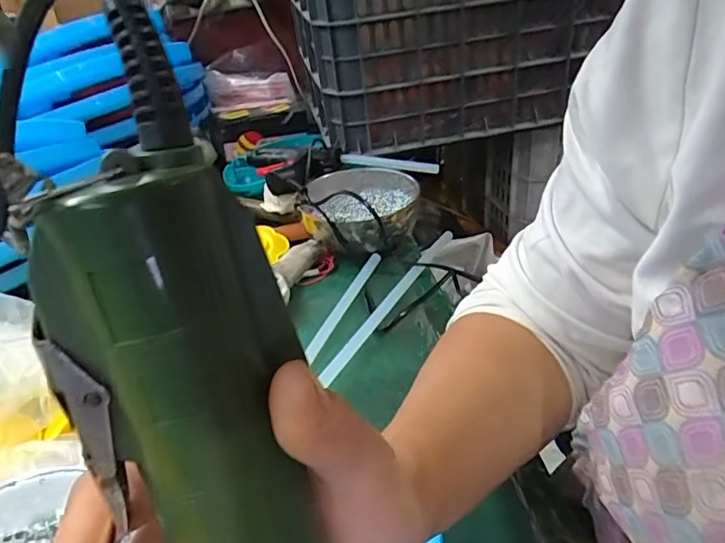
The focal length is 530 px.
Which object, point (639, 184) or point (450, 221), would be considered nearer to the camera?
point (639, 184)

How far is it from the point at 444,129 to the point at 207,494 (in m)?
0.640

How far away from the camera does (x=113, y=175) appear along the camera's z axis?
116 millimetres

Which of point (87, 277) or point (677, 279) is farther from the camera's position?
point (677, 279)

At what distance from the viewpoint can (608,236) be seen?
262mm

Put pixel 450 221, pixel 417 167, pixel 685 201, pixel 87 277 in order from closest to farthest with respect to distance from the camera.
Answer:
pixel 87 277 < pixel 685 201 < pixel 417 167 < pixel 450 221

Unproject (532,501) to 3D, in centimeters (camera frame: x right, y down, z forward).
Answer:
(11.2, 15.2, 34.9)

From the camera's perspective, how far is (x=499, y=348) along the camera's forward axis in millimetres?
302

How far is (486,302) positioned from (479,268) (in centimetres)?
54.8

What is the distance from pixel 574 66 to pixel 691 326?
0.562m

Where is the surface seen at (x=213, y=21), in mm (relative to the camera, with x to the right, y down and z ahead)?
(-229, -385, 813)

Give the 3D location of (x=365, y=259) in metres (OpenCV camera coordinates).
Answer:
(0.003, -0.014, 0.595)

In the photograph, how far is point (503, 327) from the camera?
1.045 feet

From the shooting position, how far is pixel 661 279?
8.33 inches

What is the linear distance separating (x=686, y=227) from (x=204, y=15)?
78.6 centimetres

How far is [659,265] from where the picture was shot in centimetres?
21.0

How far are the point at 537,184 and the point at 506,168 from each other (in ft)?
0.264

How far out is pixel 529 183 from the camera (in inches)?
33.72

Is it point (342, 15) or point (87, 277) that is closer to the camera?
point (87, 277)

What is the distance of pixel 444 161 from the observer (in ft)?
3.261

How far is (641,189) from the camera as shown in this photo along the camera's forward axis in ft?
0.767

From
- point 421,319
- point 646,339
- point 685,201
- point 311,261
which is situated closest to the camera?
point 685,201

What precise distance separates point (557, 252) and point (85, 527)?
24.7 cm
